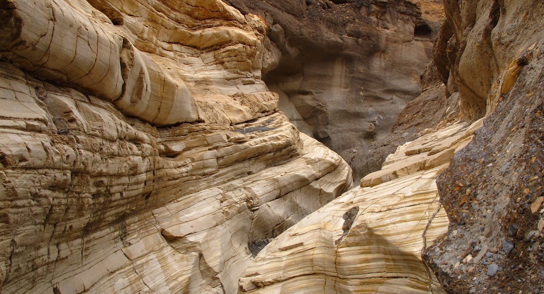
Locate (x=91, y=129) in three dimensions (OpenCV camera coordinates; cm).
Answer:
(-202, -19, 389)

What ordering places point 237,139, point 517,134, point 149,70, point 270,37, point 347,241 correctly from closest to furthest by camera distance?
point 517,134, point 347,241, point 149,70, point 237,139, point 270,37

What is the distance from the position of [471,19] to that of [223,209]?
541 cm

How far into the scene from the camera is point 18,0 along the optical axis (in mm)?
3043

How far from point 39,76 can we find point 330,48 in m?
13.6

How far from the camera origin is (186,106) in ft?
19.3

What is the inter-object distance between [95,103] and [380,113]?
14804mm

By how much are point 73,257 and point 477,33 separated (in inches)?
255

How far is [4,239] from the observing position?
300 cm

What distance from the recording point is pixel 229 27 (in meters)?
8.12

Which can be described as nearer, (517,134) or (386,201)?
(517,134)

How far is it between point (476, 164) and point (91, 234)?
434 cm

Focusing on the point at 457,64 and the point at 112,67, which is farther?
the point at 457,64

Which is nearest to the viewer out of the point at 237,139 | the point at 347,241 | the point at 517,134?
the point at 517,134

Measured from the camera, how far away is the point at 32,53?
3365mm

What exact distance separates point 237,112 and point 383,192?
3.91m

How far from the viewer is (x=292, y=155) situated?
808 cm

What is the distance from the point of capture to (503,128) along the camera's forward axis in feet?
10.9

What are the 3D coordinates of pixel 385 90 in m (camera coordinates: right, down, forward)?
(5.64, -2.83, 17.36)

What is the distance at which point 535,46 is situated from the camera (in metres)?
3.52

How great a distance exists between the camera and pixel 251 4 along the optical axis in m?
12.7

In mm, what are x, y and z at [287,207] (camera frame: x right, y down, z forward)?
(313, 1250, 7203)

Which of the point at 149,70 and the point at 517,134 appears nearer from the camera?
the point at 517,134
